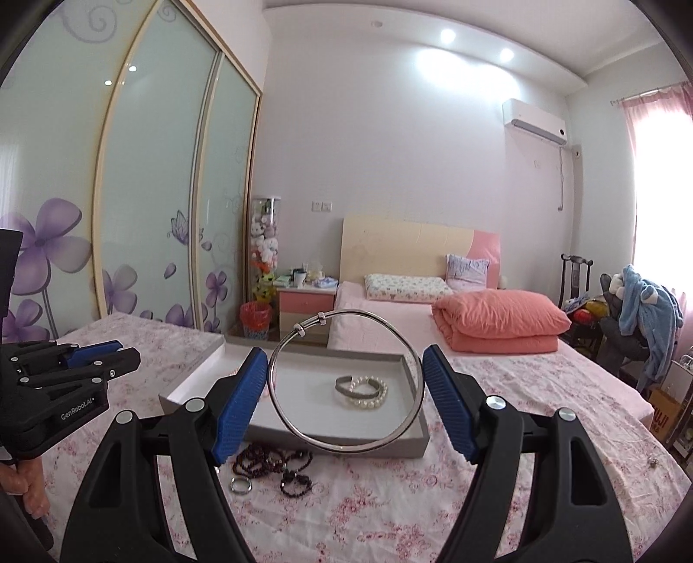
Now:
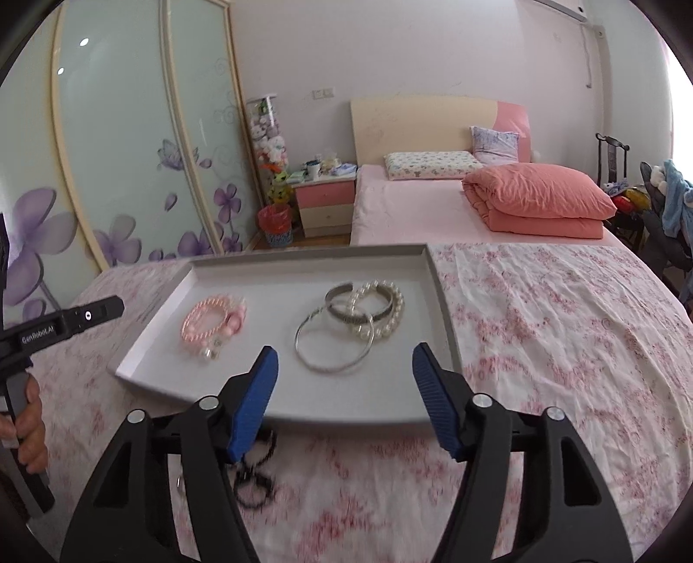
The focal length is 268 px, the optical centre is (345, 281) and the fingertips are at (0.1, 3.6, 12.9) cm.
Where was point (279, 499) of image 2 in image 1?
[314, 491]
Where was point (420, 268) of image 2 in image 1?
[397, 371]
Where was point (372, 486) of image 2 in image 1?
[374, 483]
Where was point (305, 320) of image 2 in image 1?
[319, 393]
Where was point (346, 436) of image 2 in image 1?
[356, 454]
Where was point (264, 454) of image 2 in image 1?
[303, 464]
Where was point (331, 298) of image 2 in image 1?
[337, 382]
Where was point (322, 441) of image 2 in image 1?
[340, 459]
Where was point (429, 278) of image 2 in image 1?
[404, 377]
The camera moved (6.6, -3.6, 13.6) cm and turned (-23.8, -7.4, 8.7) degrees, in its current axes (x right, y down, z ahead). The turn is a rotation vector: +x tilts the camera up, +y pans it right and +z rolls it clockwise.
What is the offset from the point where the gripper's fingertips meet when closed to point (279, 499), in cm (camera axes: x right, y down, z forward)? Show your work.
In image 1: (314, 491)
Lens distortion: noticeable, but triangulation still works here
With the camera's turn undone = (314, 491) rotated by (23.8, 7.4, -8.7) degrees = (370, 349)
Disparity in y = 349 - 499 = -150 px
Pixels from centre = 349 - 281 = 68 px
Depth = (focal length × move down - pixels from centre × move ahead) / disparity = (268 × (-3.6) - 68 × 13.6) / (-150) = (-964.8 - 924.8) / (-150) = -1889.6 / (-150) = 12.6 cm
Right of the camera ≈ -4.3 cm
Down from the camera ≈ 14.2 cm
From the fingertips = (right, down, depth) - fingertips = (-4.3, 14.2, 12.6) - (0.1, 3.6, 12.9) = (-4.4, 10.6, -0.3) cm
Between the fingers? no
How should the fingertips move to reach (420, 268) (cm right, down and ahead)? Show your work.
In image 1: (397, 371)
Lens distortion: too large to triangulate
Estimated depth ≈ 29.4 cm
Right of the camera ≈ 8.4 cm
Down from the camera ≈ -1.4 cm
From the fingertips = (right, down, depth) - fingertips = (8.4, -1.4, 29.4) - (0.1, 3.6, 12.9) = (8.3, -5.0, 16.5) cm
Between the fingers? no
